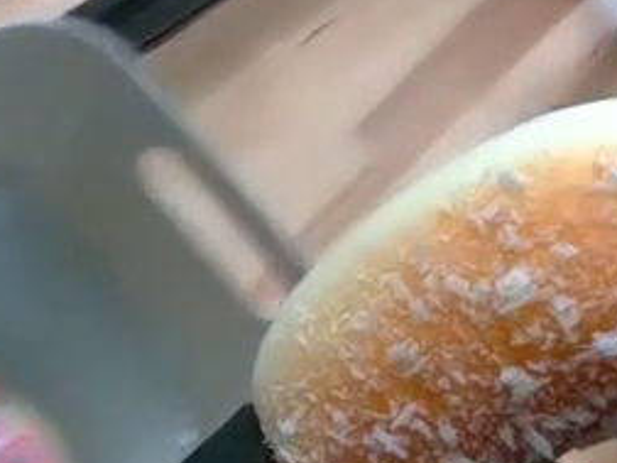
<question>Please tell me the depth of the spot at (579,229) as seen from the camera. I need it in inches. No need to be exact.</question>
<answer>~3 in.</answer>
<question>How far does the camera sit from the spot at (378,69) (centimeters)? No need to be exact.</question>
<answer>~38 cm.</answer>
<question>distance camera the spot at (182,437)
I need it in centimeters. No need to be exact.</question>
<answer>~26 cm.</answer>
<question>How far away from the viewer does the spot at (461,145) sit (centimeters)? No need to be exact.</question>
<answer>~39 cm.</answer>
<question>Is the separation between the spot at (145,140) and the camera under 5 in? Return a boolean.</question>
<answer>False</answer>
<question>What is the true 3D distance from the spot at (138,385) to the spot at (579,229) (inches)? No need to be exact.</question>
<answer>~8 in.</answer>
